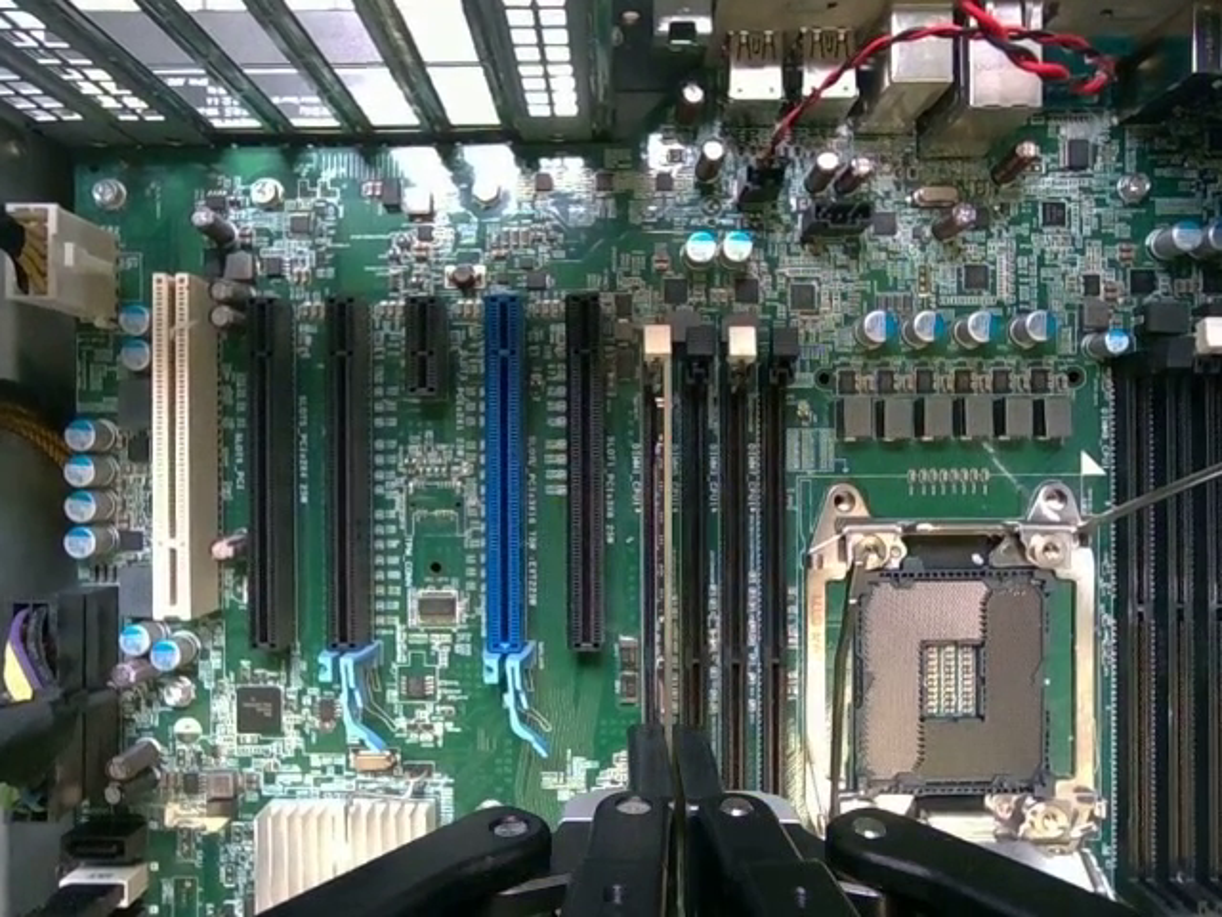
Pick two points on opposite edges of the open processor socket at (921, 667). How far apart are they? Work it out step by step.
Physical size ≈ 7.7 cm
Opposite edges: (804, 667), (1095, 667)
Size in pixels = 1095 - 804 = 291 px
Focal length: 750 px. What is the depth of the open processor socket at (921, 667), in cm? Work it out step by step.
Distance from the camera = focal length · physical size / size in pixels = 750 · 7.7 / 291 = 19.8 cm
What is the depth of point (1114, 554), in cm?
19.7
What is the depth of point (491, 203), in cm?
19.9
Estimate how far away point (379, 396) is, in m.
0.20
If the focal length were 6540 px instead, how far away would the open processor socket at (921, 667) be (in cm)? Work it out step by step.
Distance from the camera = focal length · physical size / size in pixels = 6540 · 7.7 / 291 = 173.1 cm
